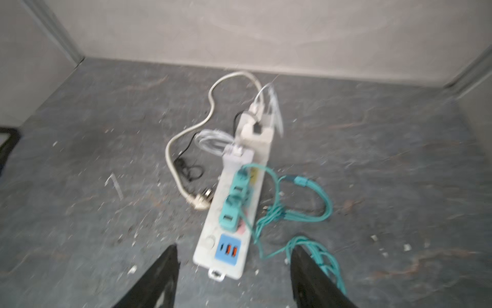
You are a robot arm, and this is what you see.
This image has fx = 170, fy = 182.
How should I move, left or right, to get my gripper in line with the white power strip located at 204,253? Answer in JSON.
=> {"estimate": "left"}
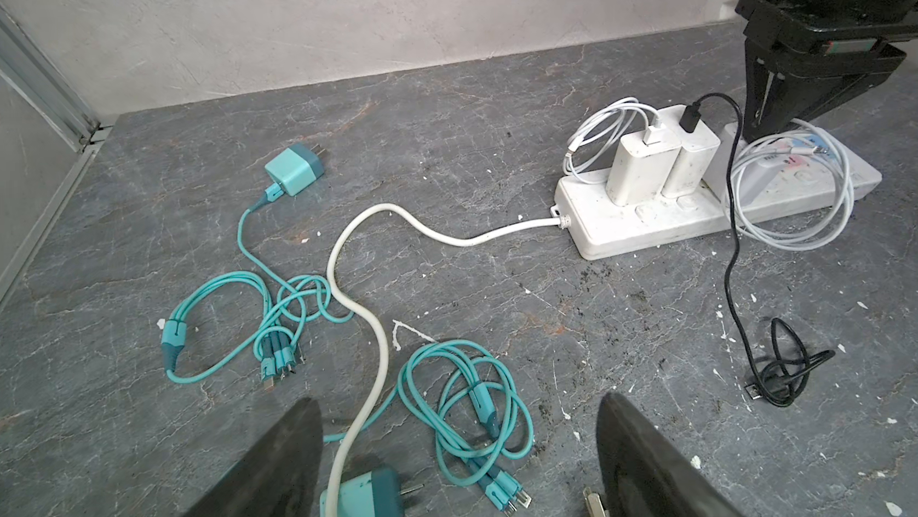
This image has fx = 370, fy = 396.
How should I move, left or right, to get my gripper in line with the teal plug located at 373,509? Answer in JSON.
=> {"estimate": "left"}
